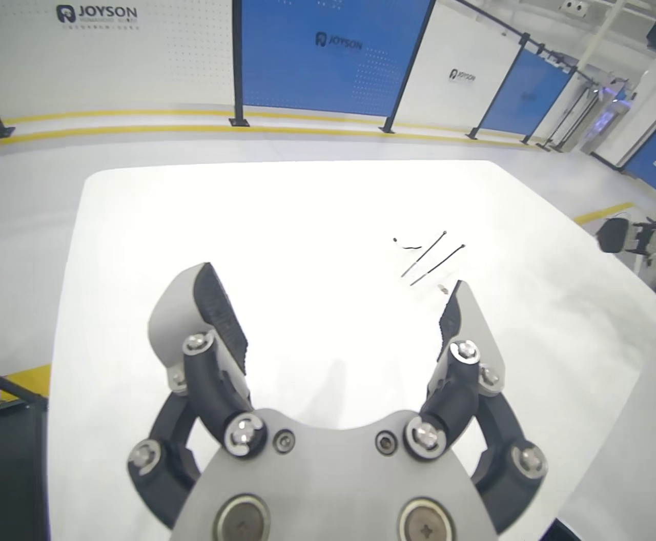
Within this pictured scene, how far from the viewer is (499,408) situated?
0.074 metres

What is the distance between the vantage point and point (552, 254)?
47.3cm

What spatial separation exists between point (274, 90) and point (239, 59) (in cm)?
30.9

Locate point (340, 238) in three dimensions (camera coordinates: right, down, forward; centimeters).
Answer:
(0.9, -4.6, 35.6)

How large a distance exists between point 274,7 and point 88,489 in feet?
7.017

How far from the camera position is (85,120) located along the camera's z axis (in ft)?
4.512

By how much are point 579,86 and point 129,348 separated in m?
4.993

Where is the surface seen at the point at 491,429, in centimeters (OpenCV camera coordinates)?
(4.9, 4.9, 7.3)

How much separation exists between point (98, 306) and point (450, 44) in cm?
294.2

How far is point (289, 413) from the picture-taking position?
0.643 feet

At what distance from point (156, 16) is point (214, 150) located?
28.65 inches

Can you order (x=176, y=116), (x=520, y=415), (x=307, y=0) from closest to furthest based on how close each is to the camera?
1. (x=520, y=415)
2. (x=307, y=0)
3. (x=176, y=116)

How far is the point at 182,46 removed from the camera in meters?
1.337

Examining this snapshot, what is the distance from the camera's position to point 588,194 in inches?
102.95

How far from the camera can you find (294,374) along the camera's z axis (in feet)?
0.713

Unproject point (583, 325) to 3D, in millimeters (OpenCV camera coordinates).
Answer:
(387, 85, 356)

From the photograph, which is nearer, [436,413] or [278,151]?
[436,413]

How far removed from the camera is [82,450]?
148 millimetres

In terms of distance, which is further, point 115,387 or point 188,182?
point 188,182

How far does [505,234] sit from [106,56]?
6.899 ft

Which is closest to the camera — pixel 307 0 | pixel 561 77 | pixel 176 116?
pixel 307 0

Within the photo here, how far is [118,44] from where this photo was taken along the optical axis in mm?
1203

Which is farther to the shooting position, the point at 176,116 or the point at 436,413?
the point at 176,116
